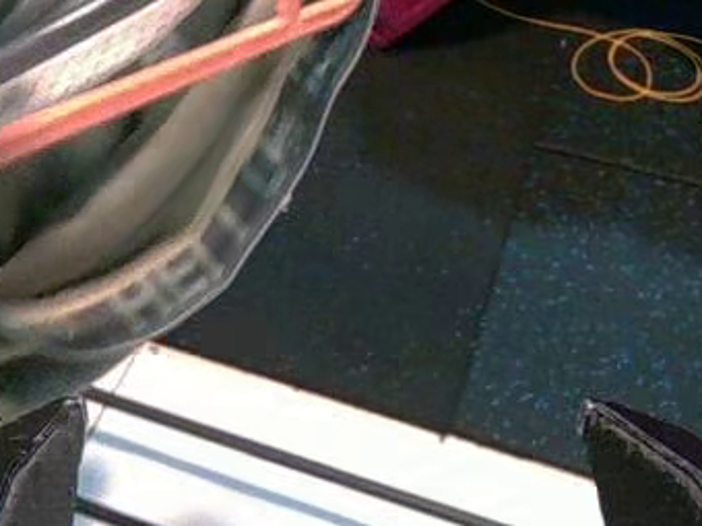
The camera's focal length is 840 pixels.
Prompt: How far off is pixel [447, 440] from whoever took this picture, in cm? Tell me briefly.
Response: Approximately 88.3 cm.

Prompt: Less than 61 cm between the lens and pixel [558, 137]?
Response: no

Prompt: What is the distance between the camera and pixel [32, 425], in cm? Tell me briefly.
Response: Roughly 9.4 cm.

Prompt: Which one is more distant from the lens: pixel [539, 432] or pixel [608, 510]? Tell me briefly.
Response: Pixel [539, 432] lies farther out.

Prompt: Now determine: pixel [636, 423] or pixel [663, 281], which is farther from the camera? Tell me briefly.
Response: Pixel [663, 281].

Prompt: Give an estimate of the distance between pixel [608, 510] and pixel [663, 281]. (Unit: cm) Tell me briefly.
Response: Around 97.8 cm.

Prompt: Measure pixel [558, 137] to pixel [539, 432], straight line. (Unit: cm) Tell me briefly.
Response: I'd say 46.0 cm.

